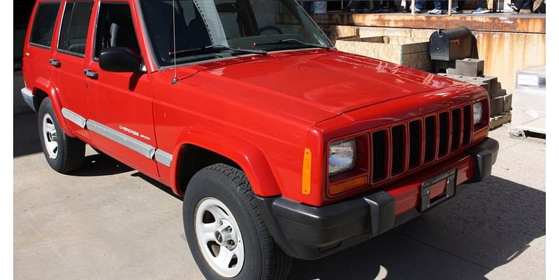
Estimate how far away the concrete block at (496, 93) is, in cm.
773.0
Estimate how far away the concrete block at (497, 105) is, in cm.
737.5
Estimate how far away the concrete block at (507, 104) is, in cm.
759.4
